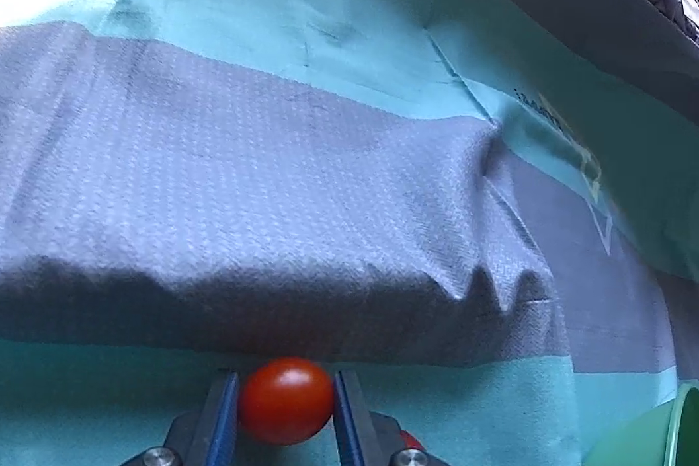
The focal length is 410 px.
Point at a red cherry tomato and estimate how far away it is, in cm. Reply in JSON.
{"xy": [286, 402], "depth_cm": 10.8}
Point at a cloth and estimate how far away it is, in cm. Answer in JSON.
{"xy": [170, 285], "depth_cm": 10.4}
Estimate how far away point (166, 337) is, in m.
0.11
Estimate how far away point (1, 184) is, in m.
0.10
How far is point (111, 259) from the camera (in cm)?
9.9
